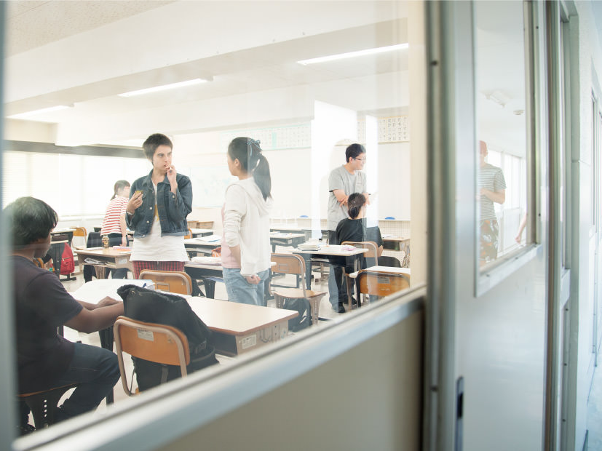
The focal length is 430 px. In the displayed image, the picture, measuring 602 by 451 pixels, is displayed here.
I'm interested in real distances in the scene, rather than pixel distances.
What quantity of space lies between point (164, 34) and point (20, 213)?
12.4 ft

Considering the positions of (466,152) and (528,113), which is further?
(528,113)

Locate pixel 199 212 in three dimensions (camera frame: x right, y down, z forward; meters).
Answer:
(-1.94, -0.24, 8.24)

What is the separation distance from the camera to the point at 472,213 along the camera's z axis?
0.80 m

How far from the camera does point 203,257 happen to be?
4089 millimetres

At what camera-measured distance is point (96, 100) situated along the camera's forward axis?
579 cm

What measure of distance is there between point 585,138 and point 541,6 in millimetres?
950

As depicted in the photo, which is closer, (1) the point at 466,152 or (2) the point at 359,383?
(2) the point at 359,383

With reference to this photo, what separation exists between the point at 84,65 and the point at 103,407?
15.3ft

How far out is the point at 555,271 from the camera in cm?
150

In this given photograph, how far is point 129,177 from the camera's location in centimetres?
277

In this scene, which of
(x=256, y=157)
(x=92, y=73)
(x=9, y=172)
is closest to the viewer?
(x=9, y=172)

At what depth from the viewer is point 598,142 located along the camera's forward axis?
357cm

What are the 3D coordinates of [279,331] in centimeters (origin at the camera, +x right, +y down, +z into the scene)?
(-9, 48, 195)

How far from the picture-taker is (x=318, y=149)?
633 cm

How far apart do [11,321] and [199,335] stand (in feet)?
5.27

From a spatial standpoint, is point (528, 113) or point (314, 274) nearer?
point (528, 113)

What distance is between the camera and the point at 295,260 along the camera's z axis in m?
4.00

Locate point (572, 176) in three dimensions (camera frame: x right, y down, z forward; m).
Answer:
(1.21, -0.22, 1.88)

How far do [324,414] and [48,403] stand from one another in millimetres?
1111

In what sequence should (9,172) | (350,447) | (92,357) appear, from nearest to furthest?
(9,172), (350,447), (92,357)

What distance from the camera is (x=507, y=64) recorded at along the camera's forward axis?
118 centimetres

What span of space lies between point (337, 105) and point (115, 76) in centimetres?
274
